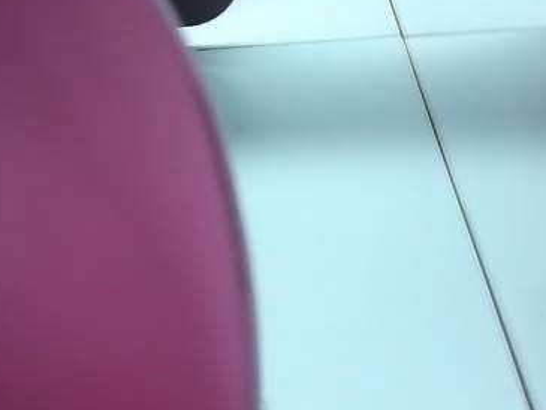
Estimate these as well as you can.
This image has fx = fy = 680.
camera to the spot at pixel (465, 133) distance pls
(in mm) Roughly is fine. Its depth is about 364 mm.
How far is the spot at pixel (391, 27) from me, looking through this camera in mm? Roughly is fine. About 458 mm.
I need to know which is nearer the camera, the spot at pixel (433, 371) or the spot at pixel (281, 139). The spot at pixel (433, 371) is the nearer one.
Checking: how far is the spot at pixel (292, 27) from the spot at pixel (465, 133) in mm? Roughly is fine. Just about 159 mm.
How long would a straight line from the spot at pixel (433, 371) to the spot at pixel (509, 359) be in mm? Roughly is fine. roughly 28 mm
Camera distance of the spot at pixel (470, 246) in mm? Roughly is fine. 303 mm, roughly.
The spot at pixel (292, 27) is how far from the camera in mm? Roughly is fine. That's 467 mm.
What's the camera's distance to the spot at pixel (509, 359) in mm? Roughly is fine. That's 258 mm.
